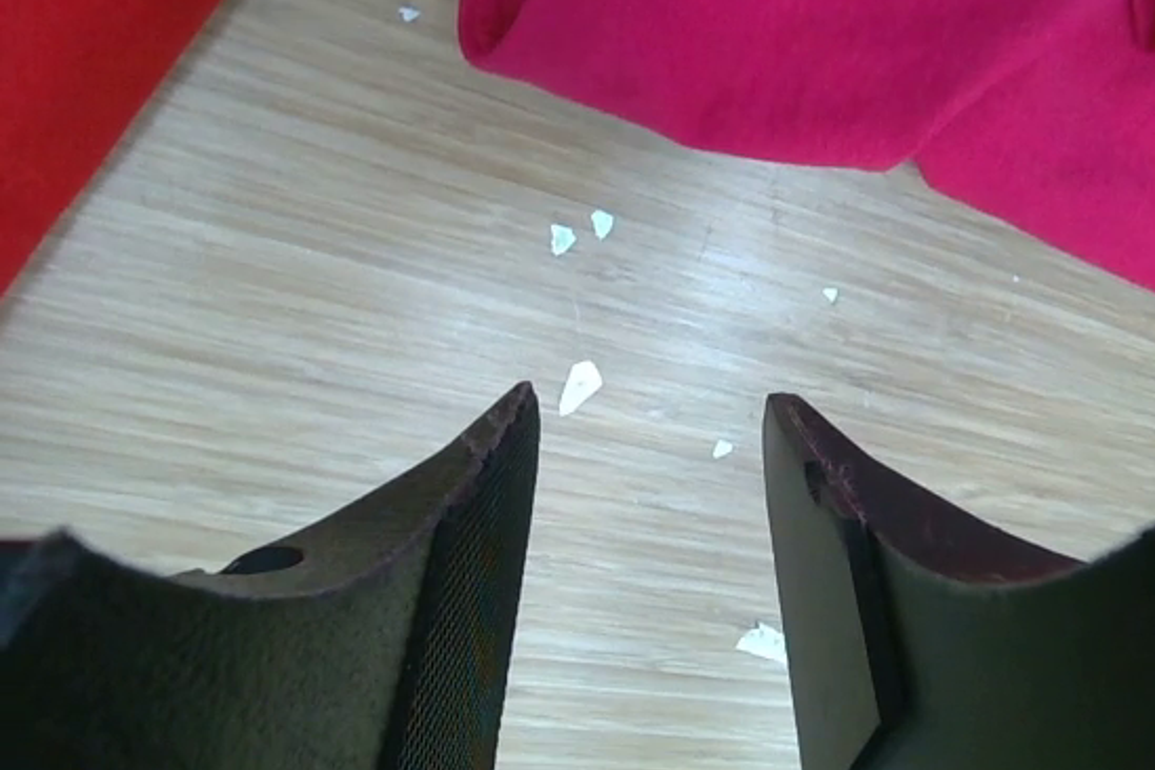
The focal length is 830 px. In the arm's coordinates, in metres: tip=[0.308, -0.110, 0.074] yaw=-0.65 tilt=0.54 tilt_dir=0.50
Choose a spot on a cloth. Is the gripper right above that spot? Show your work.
Cloth: pixel (1074, 5)
Going straight down, the gripper lands at: (597, 285)
Offset right in the image: about 0.116 m
Offset up in the image: about 0.067 m
Image right, in the arm's axes = (cos(yaw), sin(yaw)) = (cos(-0.65), sin(-0.65)) = (0.796, -0.605)
Image up, in the arm's axes = (-sin(yaw), cos(yaw)) = (0.605, 0.796)
Move = offset right * image right + offset up * image up = 0.116 * (0.796, -0.605) + 0.067 * (0.605, 0.796) = (0.133, -0.017) m
New position = tip + move = (0.308, -0.110) + (0.133, -0.017) = (0.441, -0.127) m
Length of the move = sqrt(0.133^2 + (-0.017)^2) = 0.134 m
Lined up (within 0.02 m)? 0.134 >= 0.02, so no
